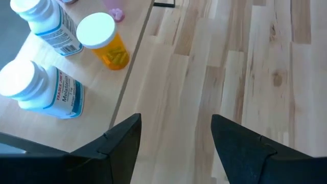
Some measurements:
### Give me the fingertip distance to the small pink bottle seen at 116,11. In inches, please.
9.2

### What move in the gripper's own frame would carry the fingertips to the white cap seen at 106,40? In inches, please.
left 2.9, up 1.9, forward 3.6

